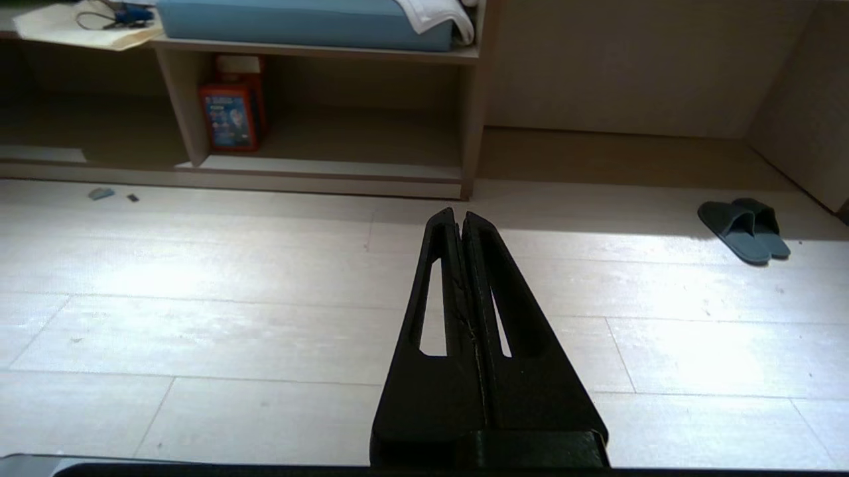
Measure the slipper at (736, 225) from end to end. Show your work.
Actual size ≈ 23.0 cm
Opposite edges: (712, 201), (769, 258)
Size in the image = sqrt((769 - 712)^2 + (258 - 201)^2) = 81 px
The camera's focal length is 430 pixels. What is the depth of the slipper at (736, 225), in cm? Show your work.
Distance = focal length * actual size / size in the image = 430 * 23.0 / 81 = 122.1 cm
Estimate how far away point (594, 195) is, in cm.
138.3
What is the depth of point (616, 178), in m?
1.47
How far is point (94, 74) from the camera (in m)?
1.54
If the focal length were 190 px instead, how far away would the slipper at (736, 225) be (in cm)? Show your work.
Distance = focal length * actual size / size in the image = 190 * 23.0 / 81 = 54.0 cm
